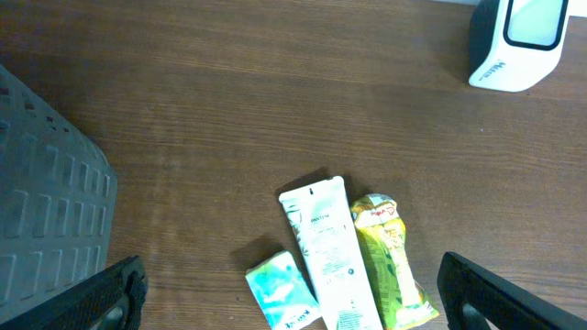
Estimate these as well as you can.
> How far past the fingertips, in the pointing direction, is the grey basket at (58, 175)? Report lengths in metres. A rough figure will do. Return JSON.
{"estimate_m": 0.12}
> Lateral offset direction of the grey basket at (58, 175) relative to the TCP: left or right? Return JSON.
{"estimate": "left"}
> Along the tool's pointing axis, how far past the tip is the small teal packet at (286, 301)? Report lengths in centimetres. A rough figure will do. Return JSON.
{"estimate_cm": 14}
